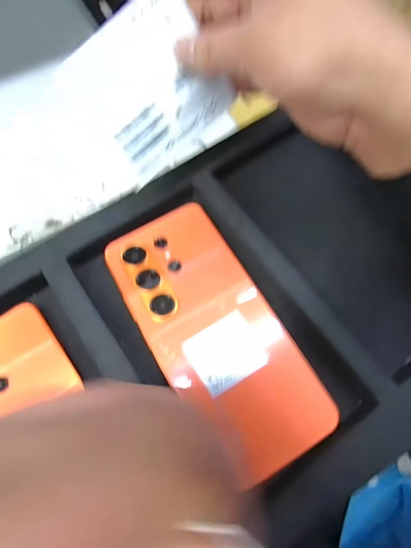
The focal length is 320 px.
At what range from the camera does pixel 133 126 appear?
17.7 centimetres

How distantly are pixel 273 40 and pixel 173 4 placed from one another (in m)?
0.075

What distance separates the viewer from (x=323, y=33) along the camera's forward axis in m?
0.125

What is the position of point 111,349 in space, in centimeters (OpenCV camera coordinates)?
(-5.4, 4.4, 18.2)

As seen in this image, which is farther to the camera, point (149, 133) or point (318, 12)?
point (149, 133)

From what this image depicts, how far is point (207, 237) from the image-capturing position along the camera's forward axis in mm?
222

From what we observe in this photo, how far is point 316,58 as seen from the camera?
12.8cm

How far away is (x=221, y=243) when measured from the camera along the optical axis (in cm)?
22.1

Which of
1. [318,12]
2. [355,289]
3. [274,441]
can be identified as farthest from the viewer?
[355,289]

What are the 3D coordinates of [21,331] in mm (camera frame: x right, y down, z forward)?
(-115, 36, 197)

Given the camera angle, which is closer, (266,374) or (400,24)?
(400,24)

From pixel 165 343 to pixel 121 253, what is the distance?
0.067 meters

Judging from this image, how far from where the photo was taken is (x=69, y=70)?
0.159m

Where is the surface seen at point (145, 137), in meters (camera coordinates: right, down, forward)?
(-0.034, -0.079, 0.182)

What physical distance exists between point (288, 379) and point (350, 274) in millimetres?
86

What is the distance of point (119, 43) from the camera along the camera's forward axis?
165mm

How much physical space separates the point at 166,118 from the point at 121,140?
0.029 m

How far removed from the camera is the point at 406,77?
0.406ft

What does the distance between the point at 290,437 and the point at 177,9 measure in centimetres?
24.0

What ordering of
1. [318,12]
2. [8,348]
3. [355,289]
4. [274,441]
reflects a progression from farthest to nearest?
[355,289] → [8,348] → [274,441] → [318,12]

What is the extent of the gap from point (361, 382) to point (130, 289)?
0.150 meters

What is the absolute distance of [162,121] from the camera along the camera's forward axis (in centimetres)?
18.3

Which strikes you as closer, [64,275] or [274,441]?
[274,441]
